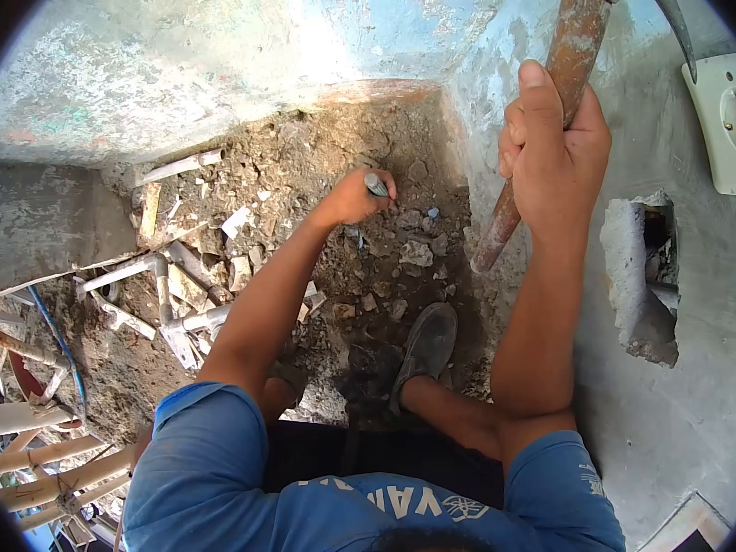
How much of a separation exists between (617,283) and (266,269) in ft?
1.29

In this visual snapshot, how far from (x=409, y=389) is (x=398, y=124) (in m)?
0.53

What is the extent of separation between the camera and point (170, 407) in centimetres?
19.4

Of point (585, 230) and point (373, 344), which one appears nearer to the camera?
point (585, 230)

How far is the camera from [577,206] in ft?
0.41

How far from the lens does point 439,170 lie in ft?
1.70

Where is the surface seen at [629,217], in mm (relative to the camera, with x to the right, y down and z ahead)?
(240, -56, 172)

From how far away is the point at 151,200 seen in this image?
0.52 m

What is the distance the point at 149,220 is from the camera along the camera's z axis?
53.2 cm

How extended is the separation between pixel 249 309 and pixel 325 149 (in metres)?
0.35

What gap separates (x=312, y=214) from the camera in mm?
367

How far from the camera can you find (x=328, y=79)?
35.9 centimetres

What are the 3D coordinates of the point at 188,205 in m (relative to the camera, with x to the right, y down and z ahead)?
(-0.413, -0.164, 0.543)

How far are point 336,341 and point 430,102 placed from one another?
20.96 inches

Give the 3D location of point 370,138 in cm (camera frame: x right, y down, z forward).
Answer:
(0.3, -26.3, 49.8)

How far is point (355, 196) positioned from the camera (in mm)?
376

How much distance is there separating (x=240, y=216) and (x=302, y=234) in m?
0.28

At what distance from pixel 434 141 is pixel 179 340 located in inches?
30.55

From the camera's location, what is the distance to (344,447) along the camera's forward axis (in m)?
0.40
